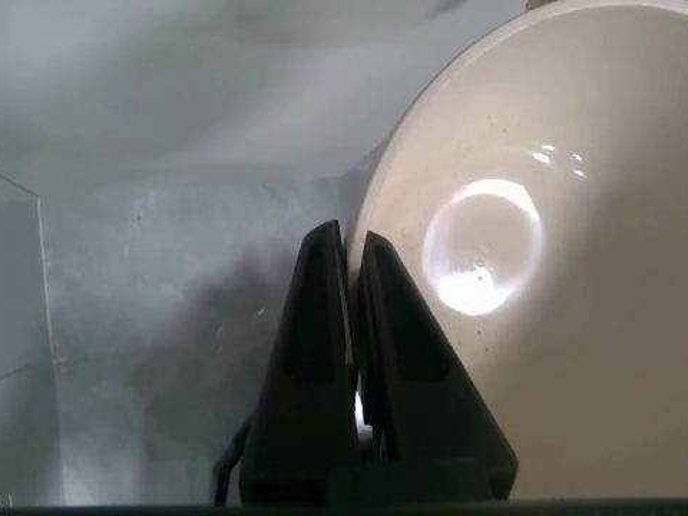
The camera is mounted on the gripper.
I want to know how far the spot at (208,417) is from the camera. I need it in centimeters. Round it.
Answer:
Looks like 70 centimeters.
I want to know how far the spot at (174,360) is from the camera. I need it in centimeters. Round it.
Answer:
Looks like 68 centimeters.
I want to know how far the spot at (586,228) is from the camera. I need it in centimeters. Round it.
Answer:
Looks like 18 centimeters.
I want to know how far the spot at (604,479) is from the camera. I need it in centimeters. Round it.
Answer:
Looks like 15 centimeters.
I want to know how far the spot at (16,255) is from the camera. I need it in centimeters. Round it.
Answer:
Looks like 53 centimeters.
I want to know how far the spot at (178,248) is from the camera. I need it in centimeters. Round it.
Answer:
Looks like 67 centimeters.
